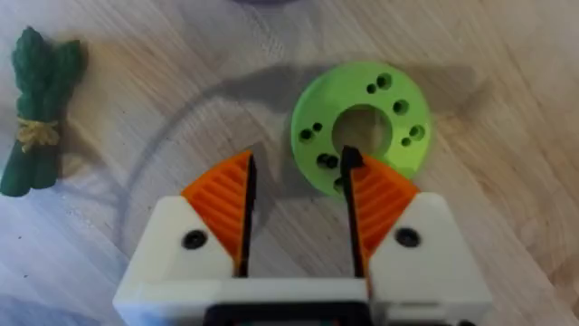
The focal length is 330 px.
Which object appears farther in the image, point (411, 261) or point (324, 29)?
point (324, 29)

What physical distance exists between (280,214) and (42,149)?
15.9 cm

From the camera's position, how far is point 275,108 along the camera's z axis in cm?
22.3

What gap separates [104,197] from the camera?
22.7cm

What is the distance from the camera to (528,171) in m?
0.236

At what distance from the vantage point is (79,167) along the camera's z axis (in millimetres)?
224

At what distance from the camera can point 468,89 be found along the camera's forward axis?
227 millimetres

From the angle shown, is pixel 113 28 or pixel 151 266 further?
pixel 113 28

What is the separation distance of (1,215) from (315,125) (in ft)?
0.733

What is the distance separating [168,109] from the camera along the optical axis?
0.726 ft

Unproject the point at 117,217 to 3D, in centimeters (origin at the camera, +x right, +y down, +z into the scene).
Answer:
(-12.2, 4.1, 22.9)

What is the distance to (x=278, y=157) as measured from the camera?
0.228m

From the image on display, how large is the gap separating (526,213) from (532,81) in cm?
9.3

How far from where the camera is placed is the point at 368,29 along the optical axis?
219 mm

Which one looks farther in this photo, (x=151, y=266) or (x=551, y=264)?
(x=551, y=264)

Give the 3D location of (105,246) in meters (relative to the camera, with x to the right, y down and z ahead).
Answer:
(-0.132, 0.062, 0.232)

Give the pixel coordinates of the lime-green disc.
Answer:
[363, 127]

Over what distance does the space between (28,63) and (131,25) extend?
0.063 meters
